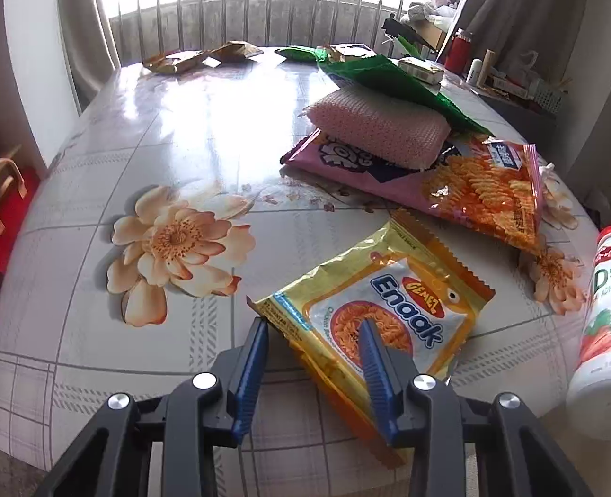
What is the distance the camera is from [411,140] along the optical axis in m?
0.184

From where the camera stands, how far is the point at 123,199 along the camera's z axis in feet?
0.587

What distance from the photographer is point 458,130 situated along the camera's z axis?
9.24 inches

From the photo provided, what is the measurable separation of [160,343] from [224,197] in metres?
0.103

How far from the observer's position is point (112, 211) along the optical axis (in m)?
0.171

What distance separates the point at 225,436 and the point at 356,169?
0.184 meters

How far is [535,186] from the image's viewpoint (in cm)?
19.1

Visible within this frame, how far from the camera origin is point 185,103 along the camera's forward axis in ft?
0.932

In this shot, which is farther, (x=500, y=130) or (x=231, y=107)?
(x=500, y=130)

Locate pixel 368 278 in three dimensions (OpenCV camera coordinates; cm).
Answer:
(2.9, 1.4, 12.9)

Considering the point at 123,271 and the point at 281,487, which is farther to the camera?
the point at 123,271

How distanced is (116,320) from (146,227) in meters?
0.064

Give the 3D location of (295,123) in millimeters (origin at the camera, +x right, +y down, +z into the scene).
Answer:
(-10, -118, 259)

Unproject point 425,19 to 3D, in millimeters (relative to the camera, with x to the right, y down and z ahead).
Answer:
(634, -1232, 1101)

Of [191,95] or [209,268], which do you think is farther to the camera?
[191,95]

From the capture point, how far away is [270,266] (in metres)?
0.153

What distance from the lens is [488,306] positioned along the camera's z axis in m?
0.145

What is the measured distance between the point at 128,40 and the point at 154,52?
240 mm

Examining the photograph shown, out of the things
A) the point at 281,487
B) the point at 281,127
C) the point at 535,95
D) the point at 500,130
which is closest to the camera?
the point at 281,487

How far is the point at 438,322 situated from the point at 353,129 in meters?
0.147

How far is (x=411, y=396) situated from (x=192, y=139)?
0.250 m

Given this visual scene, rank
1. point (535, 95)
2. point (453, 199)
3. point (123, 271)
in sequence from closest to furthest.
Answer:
point (123, 271), point (453, 199), point (535, 95)

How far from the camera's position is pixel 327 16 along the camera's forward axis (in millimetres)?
1529
